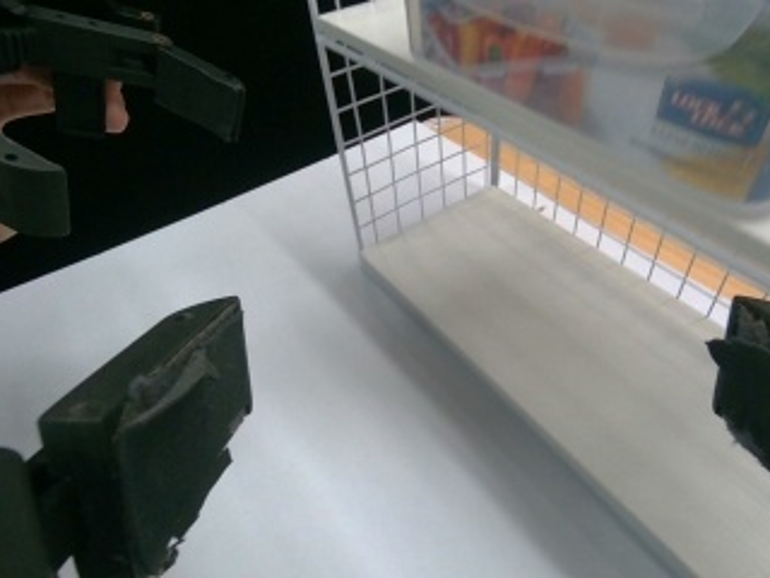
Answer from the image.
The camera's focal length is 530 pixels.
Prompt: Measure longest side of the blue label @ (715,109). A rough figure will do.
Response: Estimated 3 cm.

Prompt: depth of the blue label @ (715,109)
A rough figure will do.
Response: Its depth is about 15 cm.

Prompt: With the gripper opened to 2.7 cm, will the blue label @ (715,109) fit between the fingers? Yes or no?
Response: Yes

